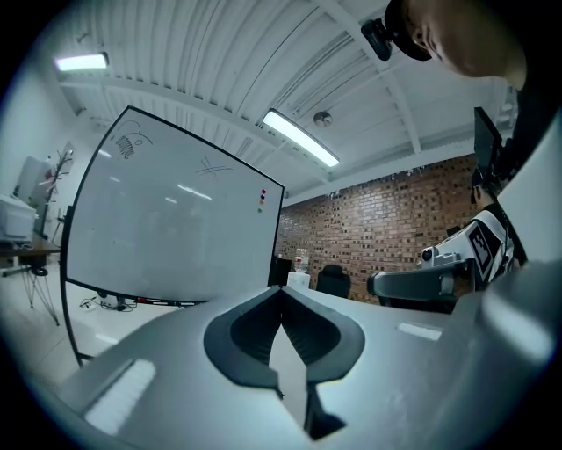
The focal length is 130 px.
**Range to the spot at 310,177?
A: 1.49 metres B: 2.89 metres**
B

**What is the depth value of the spot at 290,197?
A: 1.28 metres B: 3.66 metres C: 0.76 metres D: 2.17 metres**
B

**Which has the larger distance to the camera, the spot at 310,202 or the spot at 319,118?
A: the spot at 310,202 B: the spot at 319,118**
A

**Can you tell if the spot at 363,293 is closer to the camera than the spot at 290,187?
A: Yes B: No**
A

**Checking: how far is the spot at 290,187 from the spot at 263,103?
A: 3.97 metres B: 2.30 metres**
B

**Tell me the distance between the camera and the spot at 263,103.
A: 1.36 metres B: 2.68 metres C: 1.91 metres**
A

**Tell me the distance between the spot at 319,118 and the spot at 290,197.
A: 1.60 metres B: 2.55 metres**
B

